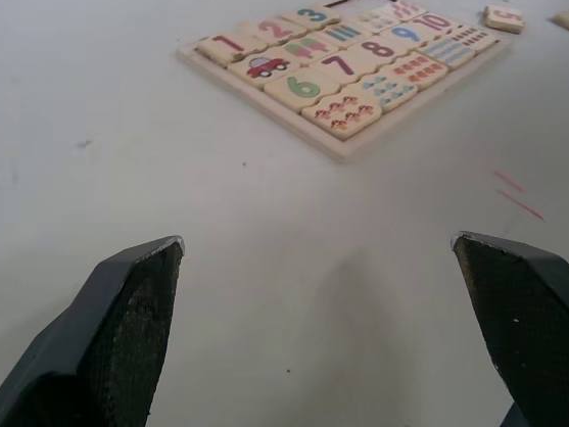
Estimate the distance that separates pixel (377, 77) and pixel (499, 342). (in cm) 17.8 cm.
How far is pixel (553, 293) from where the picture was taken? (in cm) 6.7 cm.
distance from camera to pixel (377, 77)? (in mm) 227 mm.
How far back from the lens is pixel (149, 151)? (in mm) 170 mm.
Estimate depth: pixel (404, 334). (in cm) 12.8 cm.
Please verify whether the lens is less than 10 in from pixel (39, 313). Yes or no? Yes.
